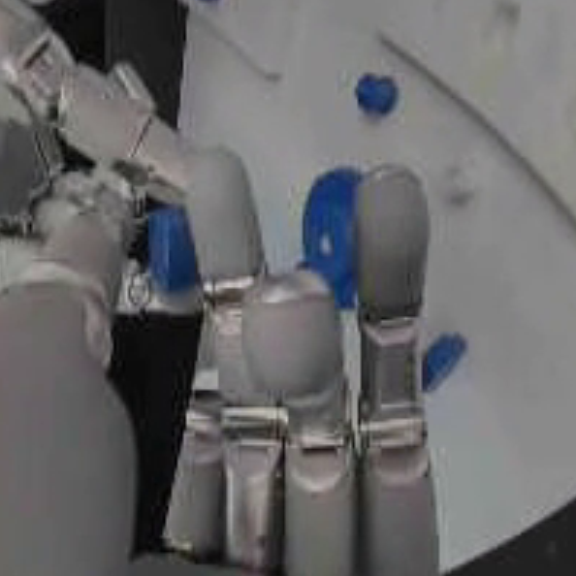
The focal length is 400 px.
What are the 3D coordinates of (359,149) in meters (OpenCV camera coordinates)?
(0.038, -0.056, 0.205)

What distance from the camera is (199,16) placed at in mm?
297

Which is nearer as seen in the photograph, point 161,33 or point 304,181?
point 304,181

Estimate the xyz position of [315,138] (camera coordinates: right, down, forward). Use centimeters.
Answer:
(1.8, -6.8, 22.9)

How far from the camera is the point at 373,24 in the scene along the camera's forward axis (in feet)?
0.583

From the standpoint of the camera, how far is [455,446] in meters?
0.185

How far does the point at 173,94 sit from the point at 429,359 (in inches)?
13.31

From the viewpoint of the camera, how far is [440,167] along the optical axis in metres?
0.170

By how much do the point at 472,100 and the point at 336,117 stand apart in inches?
3.29

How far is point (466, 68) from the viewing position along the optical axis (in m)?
0.143

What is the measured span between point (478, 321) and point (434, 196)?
46 mm

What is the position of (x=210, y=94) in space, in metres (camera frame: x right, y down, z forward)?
(-0.058, -0.130, 0.316)

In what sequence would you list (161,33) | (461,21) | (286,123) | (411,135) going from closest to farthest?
1. (461,21)
2. (411,135)
3. (286,123)
4. (161,33)

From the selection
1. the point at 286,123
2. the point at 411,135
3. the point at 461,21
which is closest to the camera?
the point at 461,21

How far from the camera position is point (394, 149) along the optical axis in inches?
7.41

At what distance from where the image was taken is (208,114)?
1.072 ft

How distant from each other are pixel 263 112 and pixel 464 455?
0.203 m

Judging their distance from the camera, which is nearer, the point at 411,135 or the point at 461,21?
the point at 461,21

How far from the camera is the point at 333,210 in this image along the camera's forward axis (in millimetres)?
207

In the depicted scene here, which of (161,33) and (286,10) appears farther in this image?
(161,33)

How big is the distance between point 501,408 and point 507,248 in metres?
0.053

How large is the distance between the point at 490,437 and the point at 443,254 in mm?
67

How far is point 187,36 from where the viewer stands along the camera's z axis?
0.321 m
